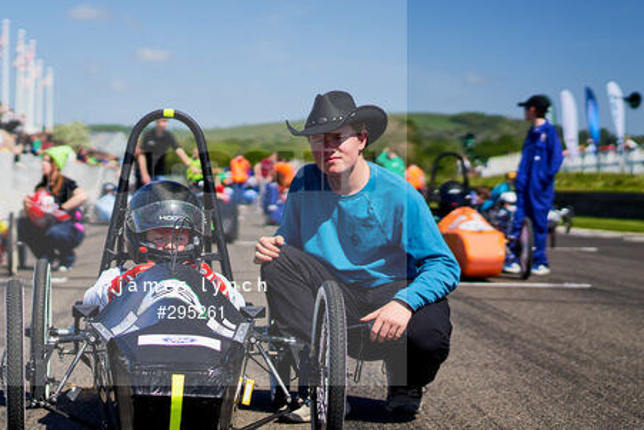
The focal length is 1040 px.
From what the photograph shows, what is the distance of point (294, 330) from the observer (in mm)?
4750

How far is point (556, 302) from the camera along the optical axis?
1011 centimetres

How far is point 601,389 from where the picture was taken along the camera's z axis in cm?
607

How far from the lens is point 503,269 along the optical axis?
464 inches

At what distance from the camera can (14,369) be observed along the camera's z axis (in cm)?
379

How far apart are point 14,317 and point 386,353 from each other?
73.6 inches

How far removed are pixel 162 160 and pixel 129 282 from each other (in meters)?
2.55

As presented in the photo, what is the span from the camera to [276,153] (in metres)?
5.51

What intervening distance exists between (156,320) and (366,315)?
137cm

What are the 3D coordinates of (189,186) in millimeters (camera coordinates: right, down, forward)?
(-661, -142, 5160)

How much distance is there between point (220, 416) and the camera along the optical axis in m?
3.73

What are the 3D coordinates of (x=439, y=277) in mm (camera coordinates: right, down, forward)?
(516, 279, 4780)

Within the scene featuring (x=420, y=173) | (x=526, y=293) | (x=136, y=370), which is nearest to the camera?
(x=136, y=370)

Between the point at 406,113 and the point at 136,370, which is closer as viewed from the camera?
the point at 136,370

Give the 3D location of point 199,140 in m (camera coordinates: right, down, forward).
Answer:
(-0.62, -0.37, 5.23)

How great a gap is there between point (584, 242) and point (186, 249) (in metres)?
16.6

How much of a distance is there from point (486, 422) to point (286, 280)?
1201mm

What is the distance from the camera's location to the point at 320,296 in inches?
171

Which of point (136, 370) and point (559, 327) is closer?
point (136, 370)

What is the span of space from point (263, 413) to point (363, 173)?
126 centimetres

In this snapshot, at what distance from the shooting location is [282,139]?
516cm

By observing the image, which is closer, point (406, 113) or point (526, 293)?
point (406, 113)

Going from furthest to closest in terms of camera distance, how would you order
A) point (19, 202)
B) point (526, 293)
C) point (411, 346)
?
point (19, 202)
point (526, 293)
point (411, 346)
